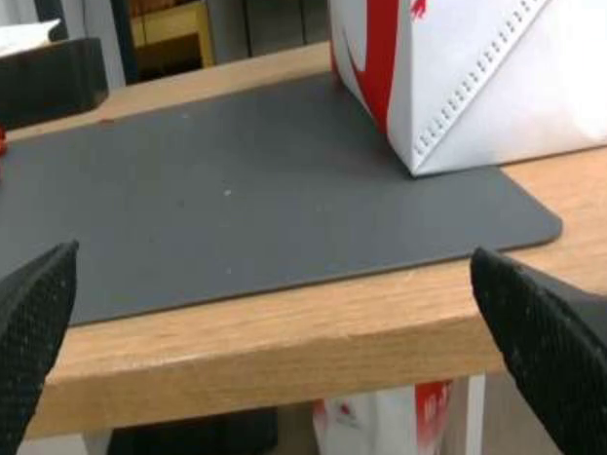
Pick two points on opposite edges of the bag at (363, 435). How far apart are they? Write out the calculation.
Actual span ≈ 25.5 cm
Opposite edges: (314, 425), (438, 452)
Apparent span = √((438 - 314)² + (452 - 425)²) = 127 px
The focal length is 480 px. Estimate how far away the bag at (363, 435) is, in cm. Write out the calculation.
Depth = focal length × actual span / apparent span = 480 × 25.5 / 127 = 96.4 cm
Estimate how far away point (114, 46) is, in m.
1.480
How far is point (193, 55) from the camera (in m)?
2.481
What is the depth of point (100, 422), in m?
0.196
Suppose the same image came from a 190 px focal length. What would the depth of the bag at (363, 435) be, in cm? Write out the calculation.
Depth = focal length × actual span / apparent span = 190 × 25.5 / 127 = 38.1 cm
